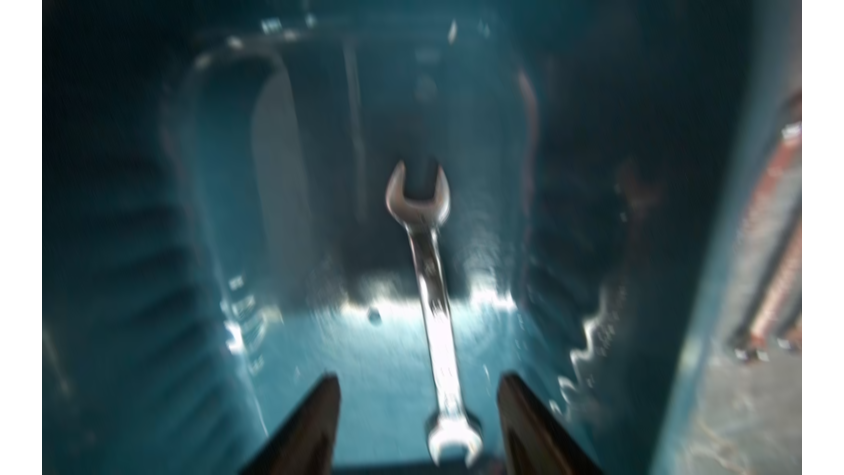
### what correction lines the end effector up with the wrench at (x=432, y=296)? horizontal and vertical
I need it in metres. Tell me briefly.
I'd say 0.01 m right and 0.01 m up.

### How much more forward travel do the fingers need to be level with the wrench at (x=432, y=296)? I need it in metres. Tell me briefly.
Something like 0.03 m.

